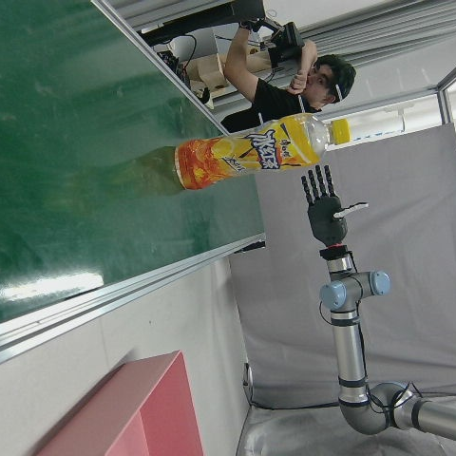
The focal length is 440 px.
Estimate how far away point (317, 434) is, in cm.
147.6
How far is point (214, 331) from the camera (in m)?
1.370
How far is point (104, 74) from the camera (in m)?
0.375
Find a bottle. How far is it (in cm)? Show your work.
Location: (296, 140)
Edges: (258, 128), (266, 169)
Apparent span = √((266 - 258)² + (169 - 128)²) = 42 px
Real span ≈ 5.2 cm
Depth = focal length × real span / apparent span = 440 × 5.2 / 42 = 54.5 cm
